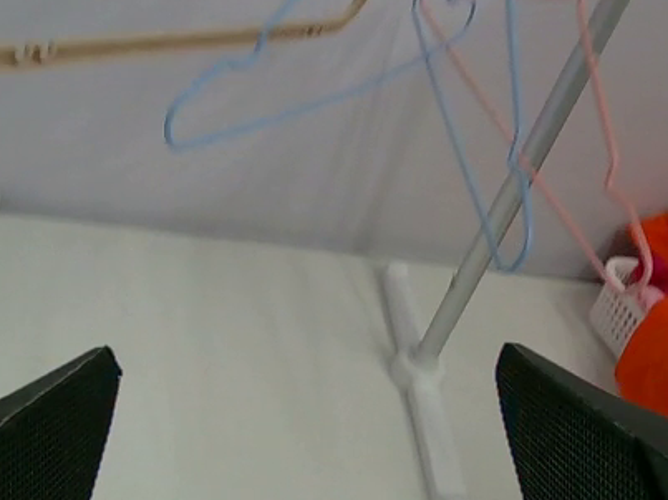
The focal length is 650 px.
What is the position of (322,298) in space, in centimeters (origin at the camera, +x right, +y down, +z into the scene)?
(-1.5, 6.1, 79.6)

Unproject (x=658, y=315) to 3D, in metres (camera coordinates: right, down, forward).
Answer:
(0.393, 0.080, 0.791)

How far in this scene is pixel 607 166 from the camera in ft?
3.108

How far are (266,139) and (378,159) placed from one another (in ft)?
0.496

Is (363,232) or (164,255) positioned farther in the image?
(363,232)

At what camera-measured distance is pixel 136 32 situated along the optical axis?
66.1cm

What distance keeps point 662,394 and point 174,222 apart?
0.613m

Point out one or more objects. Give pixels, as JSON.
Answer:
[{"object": "hangers", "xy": [274, 78]}]

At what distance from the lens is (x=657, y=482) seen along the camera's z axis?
81 millimetres

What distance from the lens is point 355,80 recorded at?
75.9cm

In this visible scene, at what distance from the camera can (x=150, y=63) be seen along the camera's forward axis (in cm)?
68.4

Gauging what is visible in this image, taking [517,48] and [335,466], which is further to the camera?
[517,48]

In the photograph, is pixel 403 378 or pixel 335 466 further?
pixel 403 378

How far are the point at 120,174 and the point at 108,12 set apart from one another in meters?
0.187

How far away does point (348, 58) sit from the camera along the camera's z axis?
741 mm

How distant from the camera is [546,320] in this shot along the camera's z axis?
917 mm

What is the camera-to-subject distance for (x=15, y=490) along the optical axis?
3.75 inches

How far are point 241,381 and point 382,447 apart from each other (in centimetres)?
15.5
